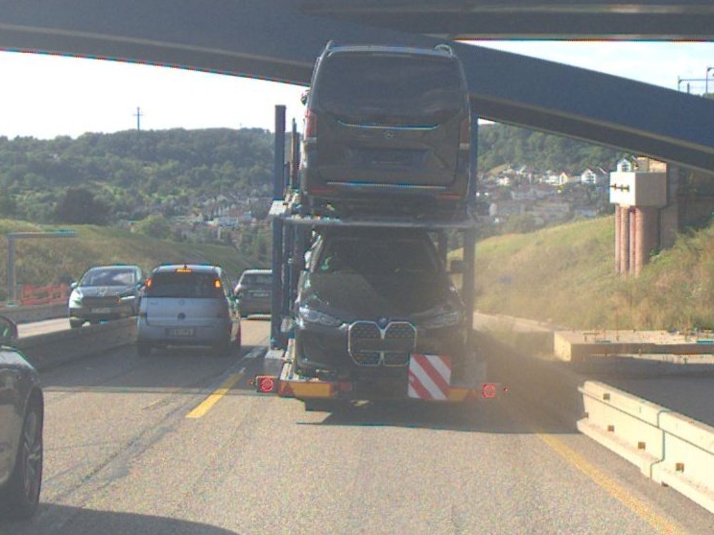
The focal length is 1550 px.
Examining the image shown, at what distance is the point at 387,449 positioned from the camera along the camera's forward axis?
13.5 meters

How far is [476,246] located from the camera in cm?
1913

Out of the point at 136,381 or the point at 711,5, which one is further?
the point at 711,5

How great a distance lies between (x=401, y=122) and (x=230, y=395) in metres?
4.58

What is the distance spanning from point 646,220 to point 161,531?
171ft

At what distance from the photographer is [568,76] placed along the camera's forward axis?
28.6m

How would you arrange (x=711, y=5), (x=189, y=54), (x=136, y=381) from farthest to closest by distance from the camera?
(x=189, y=54)
(x=711, y=5)
(x=136, y=381)

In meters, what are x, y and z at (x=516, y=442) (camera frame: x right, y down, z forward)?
(1.47, 1.53, 14.24)

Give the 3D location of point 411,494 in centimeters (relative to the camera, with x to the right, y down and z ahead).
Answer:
(38, 151, 1084)

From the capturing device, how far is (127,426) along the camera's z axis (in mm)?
15140

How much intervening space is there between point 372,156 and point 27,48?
19.2 metres

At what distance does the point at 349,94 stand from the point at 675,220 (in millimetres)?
45173

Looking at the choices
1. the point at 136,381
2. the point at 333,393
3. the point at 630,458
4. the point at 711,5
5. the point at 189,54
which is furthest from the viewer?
the point at 189,54

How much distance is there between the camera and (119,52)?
110 feet

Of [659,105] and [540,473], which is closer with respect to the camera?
[540,473]

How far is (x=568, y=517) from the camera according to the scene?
9764 mm

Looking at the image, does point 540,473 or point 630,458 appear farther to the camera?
point 630,458

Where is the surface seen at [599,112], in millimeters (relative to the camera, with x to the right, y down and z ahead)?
(4475, -2725, 28668)

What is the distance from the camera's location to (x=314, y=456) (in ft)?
42.3

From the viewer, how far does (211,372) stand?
23252 millimetres

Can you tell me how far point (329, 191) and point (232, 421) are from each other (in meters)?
2.49

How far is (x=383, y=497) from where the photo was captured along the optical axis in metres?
10.6

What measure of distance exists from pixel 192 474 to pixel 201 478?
0.48ft
